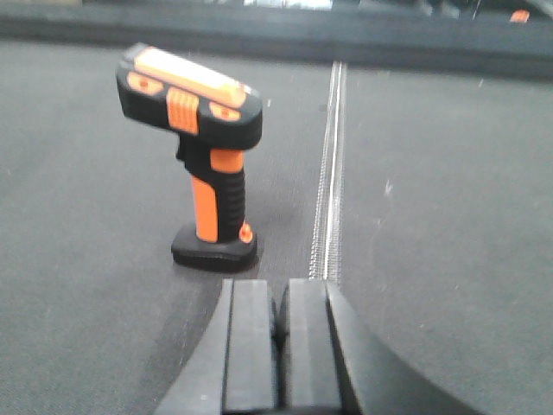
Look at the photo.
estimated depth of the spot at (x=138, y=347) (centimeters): 32.9
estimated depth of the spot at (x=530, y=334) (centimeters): 34.9
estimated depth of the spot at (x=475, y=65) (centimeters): 83.0
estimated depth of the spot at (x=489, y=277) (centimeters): 40.0
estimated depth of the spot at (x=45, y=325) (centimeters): 34.3
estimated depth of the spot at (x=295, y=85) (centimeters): 77.4
